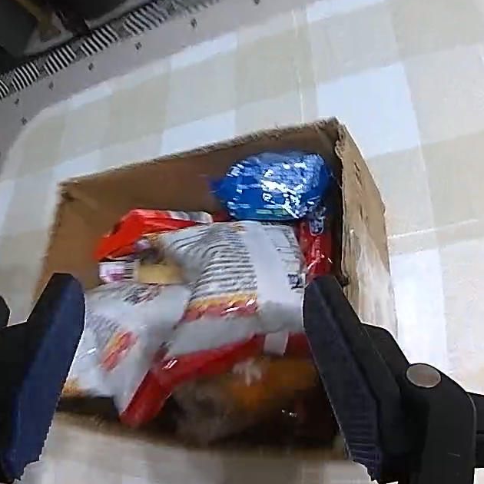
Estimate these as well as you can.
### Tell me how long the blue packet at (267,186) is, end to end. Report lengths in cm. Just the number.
6.0

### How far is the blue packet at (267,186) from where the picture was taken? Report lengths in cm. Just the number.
22.8

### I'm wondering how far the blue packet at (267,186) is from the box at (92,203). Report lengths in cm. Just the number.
14.8

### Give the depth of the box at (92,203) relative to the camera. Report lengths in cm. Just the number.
33.0

